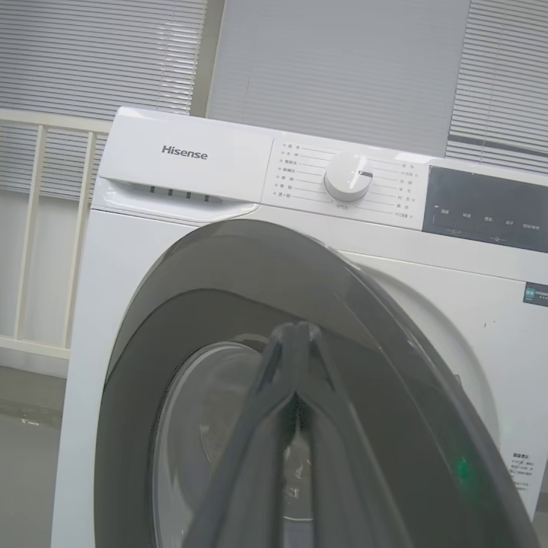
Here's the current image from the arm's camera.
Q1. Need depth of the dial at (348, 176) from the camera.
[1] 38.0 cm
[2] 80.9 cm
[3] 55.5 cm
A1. [1] 38.0 cm

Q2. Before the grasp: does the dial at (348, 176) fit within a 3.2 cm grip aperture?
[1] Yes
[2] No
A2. [2] No

